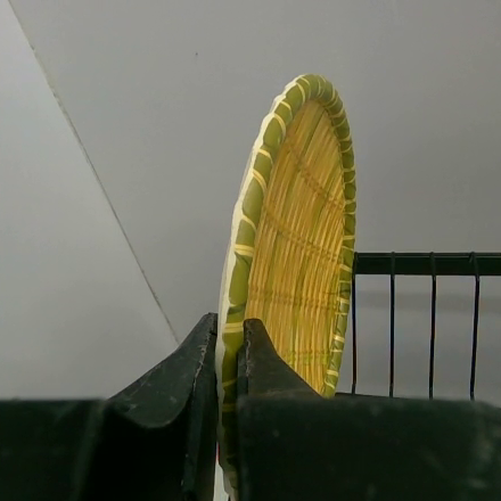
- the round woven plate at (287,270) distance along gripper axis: 32mm
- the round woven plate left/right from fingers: right: 20mm
